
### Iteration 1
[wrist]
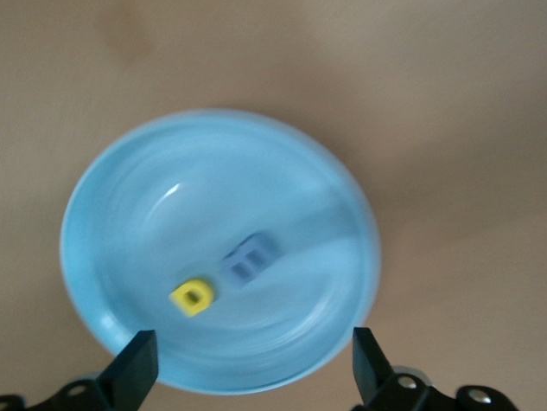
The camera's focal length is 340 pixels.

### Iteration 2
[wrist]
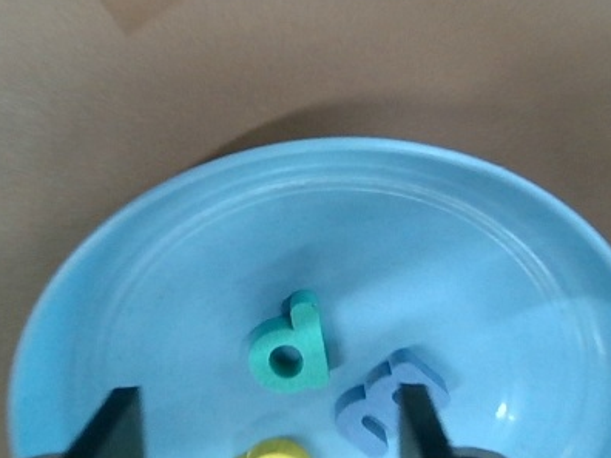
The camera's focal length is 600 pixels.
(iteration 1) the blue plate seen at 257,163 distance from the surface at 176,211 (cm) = 6.3
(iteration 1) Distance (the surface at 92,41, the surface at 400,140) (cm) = 19.3
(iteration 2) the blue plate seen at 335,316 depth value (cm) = 19.0
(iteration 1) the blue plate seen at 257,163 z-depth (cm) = 20.6
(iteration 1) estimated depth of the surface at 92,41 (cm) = 19.5
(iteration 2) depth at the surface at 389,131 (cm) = 17.2
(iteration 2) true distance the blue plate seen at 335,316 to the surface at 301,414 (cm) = 3.9
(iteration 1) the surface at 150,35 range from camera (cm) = 19.3
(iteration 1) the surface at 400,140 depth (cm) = 20.9
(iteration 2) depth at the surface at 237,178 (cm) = 16.1
